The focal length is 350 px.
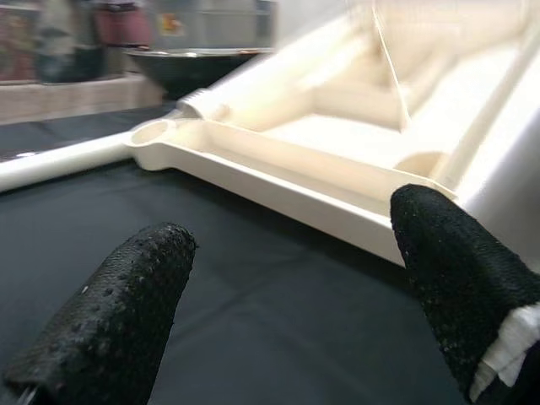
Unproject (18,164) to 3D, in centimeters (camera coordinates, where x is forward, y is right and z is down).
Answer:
(35.0, -26.2, -3.8)

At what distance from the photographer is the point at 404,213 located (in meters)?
0.092

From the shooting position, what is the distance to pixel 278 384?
0.570 feet

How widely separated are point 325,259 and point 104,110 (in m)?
1.077

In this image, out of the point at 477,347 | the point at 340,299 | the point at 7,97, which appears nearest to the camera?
the point at 477,347

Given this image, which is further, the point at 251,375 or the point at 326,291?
the point at 326,291

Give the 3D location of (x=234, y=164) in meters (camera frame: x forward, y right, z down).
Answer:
(0.323, -0.037, -0.034)

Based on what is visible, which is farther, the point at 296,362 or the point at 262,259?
the point at 262,259

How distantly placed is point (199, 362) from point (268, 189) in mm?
156

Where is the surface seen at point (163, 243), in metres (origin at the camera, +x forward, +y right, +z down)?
(0.084, -0.027, 0.010)

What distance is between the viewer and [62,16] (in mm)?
998

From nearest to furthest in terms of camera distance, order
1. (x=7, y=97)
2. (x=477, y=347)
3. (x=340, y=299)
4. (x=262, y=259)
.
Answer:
(x=477, y=347)
(x=340, y=299)
(x=262, y=259)
(x=7, y=97)

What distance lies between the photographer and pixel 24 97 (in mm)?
956

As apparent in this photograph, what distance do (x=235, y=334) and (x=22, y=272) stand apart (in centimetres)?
16.9

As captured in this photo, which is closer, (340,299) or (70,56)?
(340,299)

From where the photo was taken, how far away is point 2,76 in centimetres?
94.1

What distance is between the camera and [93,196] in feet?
1.160

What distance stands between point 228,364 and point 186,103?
0.319 metres

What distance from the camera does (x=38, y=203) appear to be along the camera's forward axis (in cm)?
33.4

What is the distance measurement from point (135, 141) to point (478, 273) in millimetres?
404

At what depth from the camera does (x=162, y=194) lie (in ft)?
1.192

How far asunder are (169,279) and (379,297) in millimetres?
183

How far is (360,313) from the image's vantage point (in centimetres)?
21.7
